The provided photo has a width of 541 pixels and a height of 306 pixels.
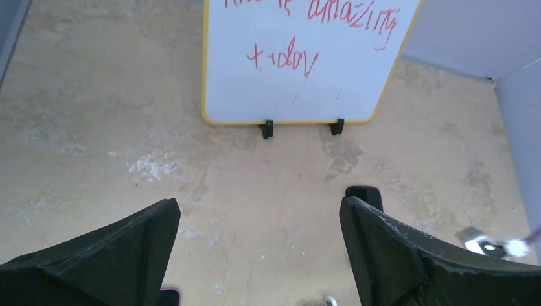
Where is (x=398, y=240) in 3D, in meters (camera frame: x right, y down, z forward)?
(0.040, 0.027, 0.085)

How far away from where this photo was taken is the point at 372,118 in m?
0.614

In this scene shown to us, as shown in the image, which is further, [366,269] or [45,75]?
[45,75]

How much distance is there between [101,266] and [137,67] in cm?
47.1

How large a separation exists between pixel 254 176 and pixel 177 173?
0.130 meters

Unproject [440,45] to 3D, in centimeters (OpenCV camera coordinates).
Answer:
(42.3, -26.9, 68.4)

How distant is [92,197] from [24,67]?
22.6 cm

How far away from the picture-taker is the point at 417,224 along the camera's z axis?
57.1 centimetres

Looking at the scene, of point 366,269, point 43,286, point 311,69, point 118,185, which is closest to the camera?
point 43,286

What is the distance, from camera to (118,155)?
1.414ft

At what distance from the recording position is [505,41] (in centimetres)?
66.5

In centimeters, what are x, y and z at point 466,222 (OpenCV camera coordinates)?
(44.5, 15.7, 61.6)

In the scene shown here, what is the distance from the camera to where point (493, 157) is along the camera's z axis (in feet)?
2.327

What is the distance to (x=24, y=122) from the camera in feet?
1.328

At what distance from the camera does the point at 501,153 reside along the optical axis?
723mm

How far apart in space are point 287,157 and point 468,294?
46.8 cm

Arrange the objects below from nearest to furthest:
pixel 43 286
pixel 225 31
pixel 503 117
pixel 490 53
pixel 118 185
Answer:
pixel 43 286 < pixel 225 31 < pixel 118 185 < pixel 490 53 < pixel 503 117

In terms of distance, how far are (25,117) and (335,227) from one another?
1.717 ft

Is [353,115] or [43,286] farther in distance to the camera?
[353,115]

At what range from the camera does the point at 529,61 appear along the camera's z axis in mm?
735

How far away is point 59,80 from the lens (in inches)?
17.15

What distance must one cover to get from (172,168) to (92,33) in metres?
0.268

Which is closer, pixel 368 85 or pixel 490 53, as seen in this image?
pixel 368 85
